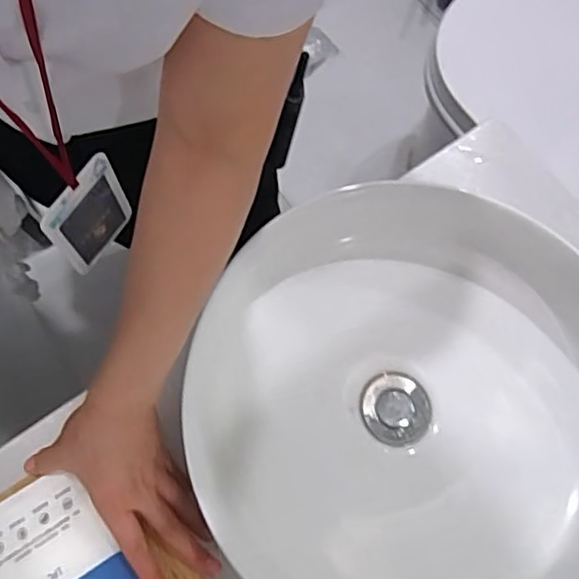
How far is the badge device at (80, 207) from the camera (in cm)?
47.3
